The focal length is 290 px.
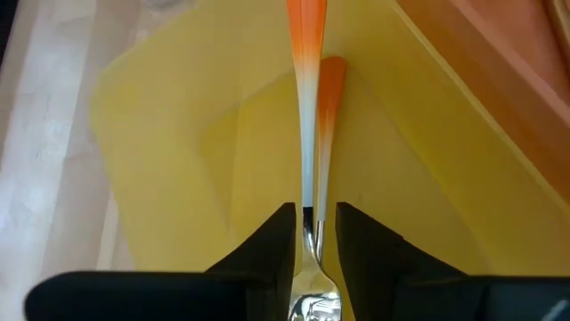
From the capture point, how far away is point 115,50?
22.5 centimetres

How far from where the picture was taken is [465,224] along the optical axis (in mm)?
134

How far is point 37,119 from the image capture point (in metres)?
0.232

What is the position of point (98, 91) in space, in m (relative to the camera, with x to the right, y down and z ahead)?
(-0.146, -0.056, 0.221)

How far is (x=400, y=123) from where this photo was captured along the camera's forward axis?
15.1 cm

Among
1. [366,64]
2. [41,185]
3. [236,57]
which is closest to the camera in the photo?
[366,64]

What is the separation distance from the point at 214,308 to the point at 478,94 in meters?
0.159

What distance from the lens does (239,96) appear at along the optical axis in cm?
18.5

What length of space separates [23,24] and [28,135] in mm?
115

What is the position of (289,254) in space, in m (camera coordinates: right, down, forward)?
(0.001, 0.024, 0.076)

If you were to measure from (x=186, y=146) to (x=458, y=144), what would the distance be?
0.512 feet

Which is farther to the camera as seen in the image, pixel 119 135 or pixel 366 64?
pixel 119 135

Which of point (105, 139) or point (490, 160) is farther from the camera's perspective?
point (105, 139)

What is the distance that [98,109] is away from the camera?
0.217 m

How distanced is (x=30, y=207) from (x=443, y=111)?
28.7cm

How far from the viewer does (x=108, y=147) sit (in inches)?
8.13

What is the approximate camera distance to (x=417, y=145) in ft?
0.482

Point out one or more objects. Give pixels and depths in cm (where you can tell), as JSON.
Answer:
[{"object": "yellow tray", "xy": [178, 152], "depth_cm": 18.7}, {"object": "orange-handled fork", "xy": [306, 116]}]
